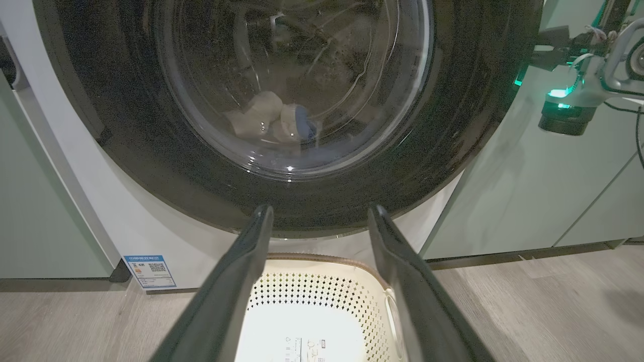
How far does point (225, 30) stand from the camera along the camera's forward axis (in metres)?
0.30

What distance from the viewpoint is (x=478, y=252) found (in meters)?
0.61

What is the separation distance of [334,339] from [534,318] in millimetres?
507

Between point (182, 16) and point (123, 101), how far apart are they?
118mm

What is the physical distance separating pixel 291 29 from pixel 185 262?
448mm

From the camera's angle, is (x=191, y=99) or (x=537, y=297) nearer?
(x=191, y=99)

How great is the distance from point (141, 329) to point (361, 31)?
68.0 cm

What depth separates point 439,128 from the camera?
32.8cm

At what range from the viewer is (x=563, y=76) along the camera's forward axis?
1.170 ft

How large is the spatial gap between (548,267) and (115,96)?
109.4cm

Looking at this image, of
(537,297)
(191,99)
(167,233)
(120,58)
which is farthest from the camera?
(537,297)

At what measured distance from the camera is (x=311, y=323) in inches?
19.88

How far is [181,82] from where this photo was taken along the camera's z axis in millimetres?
308

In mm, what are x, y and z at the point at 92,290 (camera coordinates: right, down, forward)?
(-528, 270, 549)

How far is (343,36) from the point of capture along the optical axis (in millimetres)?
318

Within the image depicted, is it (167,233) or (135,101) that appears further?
(167,233)

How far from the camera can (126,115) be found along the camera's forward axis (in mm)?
271

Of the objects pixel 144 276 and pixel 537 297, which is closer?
pixel 144 276

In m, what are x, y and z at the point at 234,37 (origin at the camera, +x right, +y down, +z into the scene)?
(-0.108, -0.177, 0.311)

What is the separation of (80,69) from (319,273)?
0.46 metres

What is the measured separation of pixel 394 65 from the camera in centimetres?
32.8

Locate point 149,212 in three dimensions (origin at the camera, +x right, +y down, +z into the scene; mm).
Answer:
(-272, 60, 391)

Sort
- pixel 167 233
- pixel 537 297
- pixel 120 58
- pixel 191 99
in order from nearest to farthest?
pixel 120 58, pixel 191 99, pixel 167 233, pixel 537 297
